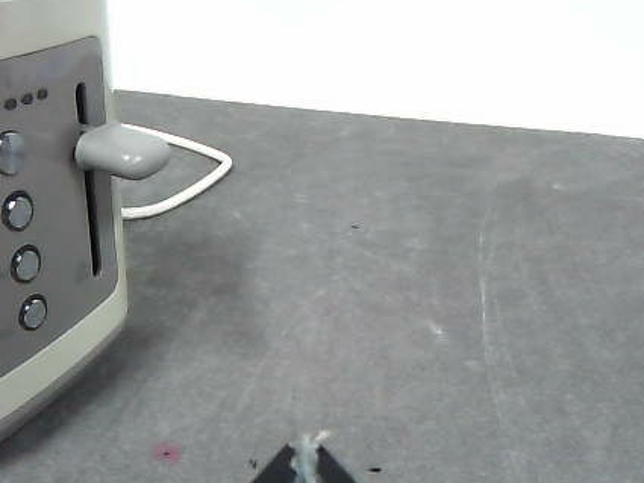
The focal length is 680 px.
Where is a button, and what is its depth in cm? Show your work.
Position in the image: (8, 153)
Opposite edges: (8, 130), (8, 174)
Size in pixels = 174 - 130 = 44 px
True size ≈ 1.4 cm
Distance = focal length × true size / size in pixels = 680 × 1.4 / 44 = 21.6 cm
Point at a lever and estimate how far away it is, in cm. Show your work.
Position in the image: (115, 147)
Opposite edges: (78, 141), (167, 159)
Size in pixels = √((167 - 78)² + (159 - 141)²) = 91 px
True size ≈ 3.2 cm
Distance = focal length × true size / size in pixels = 680 × 3.2 / 91 = 23.9 cm
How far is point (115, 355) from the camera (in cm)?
34.5
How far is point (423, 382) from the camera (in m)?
0.352
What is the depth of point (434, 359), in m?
0.370
